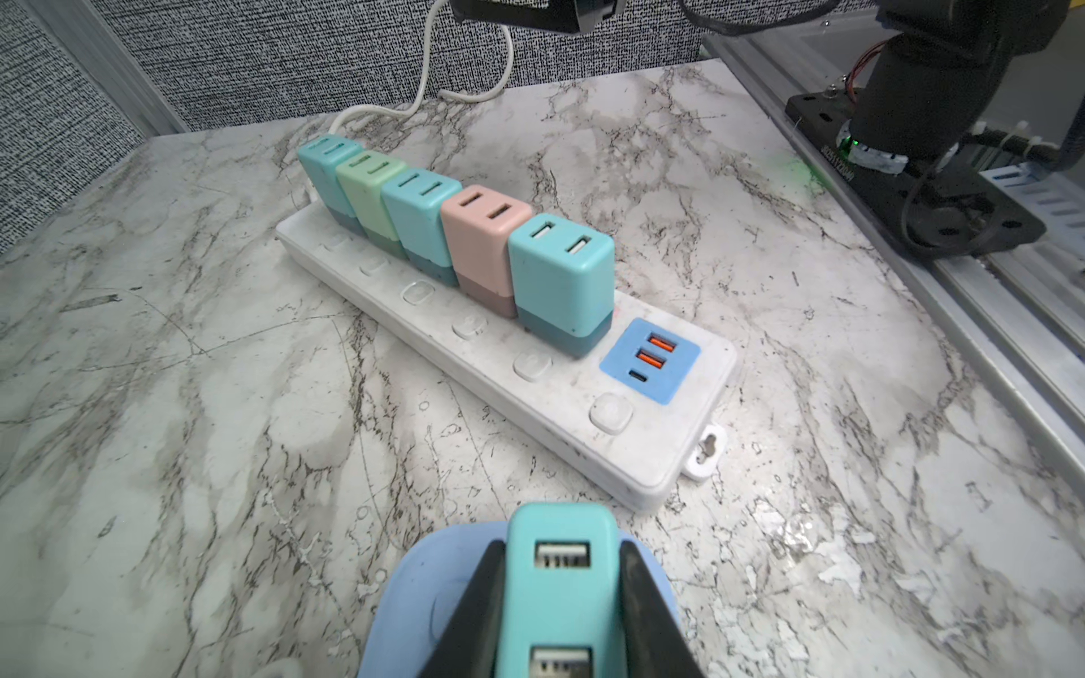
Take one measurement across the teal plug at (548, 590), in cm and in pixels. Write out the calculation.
True size ≈ 2.1 cm
Edge pixels: (504, 590), (619, 590)
Size in the image = 619 - 504 = 115 px
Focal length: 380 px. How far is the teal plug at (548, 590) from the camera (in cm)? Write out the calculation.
Depth = focal length × true size / size in the image = 380 × 2.1 / 115 = 6.9 cm
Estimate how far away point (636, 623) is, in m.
0.06
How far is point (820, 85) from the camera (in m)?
0.36
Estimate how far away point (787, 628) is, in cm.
12.7
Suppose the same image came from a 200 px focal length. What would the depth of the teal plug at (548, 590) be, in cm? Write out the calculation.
Depth = focal length × true size / size in the image = 200 × 2.1 / 115 = 3.7 cm
